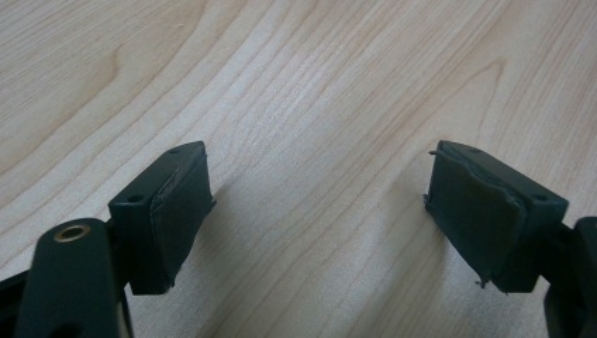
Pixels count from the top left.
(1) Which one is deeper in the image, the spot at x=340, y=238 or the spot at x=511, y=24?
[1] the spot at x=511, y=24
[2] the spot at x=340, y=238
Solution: [1] the spot at x=511, y=24
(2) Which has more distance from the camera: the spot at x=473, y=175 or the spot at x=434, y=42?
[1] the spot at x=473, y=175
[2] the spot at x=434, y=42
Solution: [2] the spot at x=434, y=42
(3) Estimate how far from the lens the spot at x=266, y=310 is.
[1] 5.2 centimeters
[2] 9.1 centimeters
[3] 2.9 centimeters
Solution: [2] 9.1 centimeters
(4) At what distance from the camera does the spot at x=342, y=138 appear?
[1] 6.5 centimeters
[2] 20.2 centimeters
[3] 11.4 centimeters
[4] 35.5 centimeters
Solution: [3] 11.4 centimeters
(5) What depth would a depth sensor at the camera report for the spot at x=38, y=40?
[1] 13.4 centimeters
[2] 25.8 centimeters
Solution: [1] 13.4 centimeters
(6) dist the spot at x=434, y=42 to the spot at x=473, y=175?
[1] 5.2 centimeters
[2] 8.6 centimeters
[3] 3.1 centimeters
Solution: [2] 8.6 centimeters
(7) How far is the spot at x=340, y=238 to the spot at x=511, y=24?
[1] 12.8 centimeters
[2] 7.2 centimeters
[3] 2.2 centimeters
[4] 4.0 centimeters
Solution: [1] 12.8 centimeters
